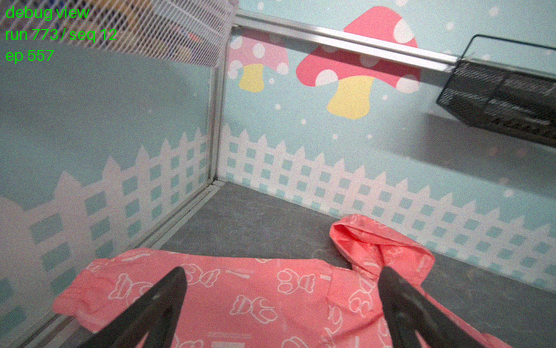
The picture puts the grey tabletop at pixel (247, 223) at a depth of 0.476 metres.
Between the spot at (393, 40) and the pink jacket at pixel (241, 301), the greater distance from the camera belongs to the spot at (393, 40).
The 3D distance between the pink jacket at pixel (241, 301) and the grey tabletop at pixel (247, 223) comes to 0.185 metres.
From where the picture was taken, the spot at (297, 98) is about 0.531 metres away.
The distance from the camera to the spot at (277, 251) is 0.425 metres.
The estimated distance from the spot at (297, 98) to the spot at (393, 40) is 0.253 metres.
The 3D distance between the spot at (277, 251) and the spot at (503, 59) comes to 0.613 metres.
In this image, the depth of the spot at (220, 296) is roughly 0.304 metres.
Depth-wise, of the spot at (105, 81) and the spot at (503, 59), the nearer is the spot at (105, 81).
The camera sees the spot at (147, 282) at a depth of 0.293 metres.
